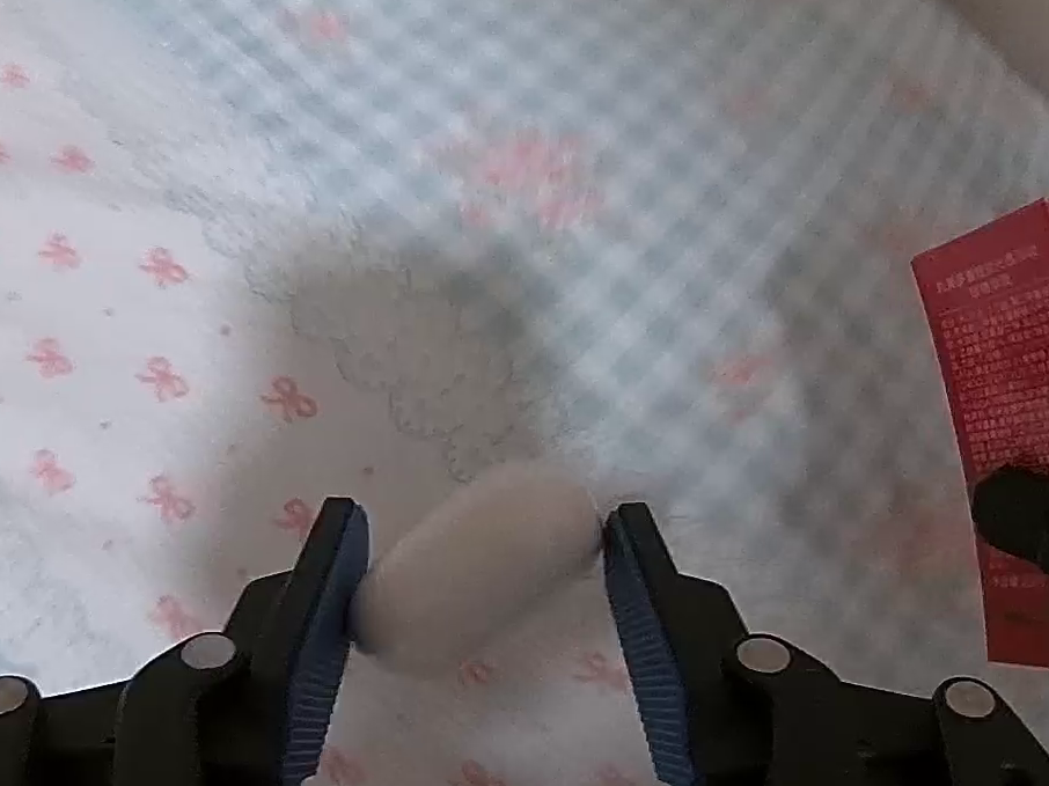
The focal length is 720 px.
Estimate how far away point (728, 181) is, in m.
0.231
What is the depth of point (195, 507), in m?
0.179
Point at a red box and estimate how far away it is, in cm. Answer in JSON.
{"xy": [1038, 383], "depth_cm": 11.3}
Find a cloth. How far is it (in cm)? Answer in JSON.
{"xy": [373, 94], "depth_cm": 22.6}
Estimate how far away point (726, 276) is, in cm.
22.0
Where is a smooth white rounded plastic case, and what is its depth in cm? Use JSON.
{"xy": [476, 563], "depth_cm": 10.3}
